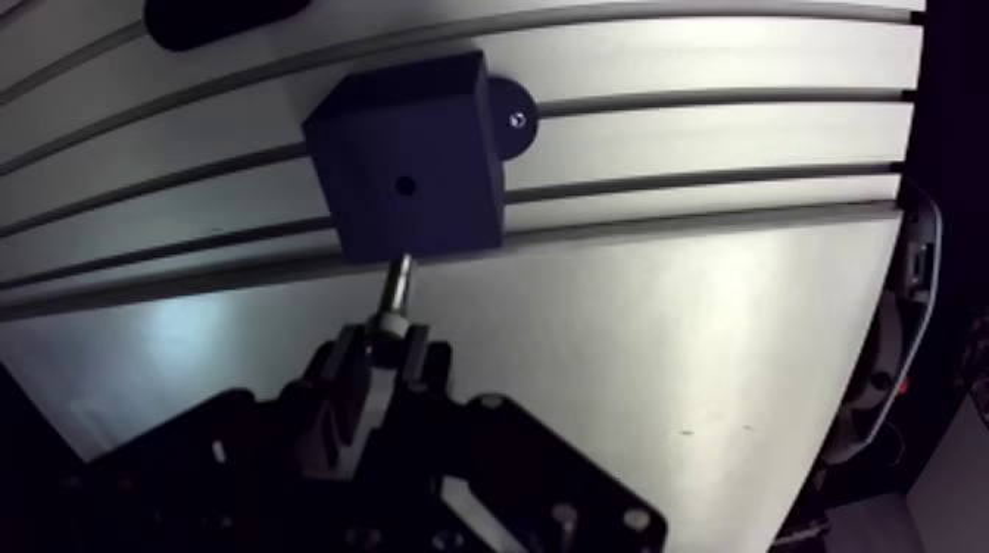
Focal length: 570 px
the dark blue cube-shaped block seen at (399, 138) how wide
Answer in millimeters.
76 mm

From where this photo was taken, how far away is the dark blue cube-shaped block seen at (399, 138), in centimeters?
22.5 cm

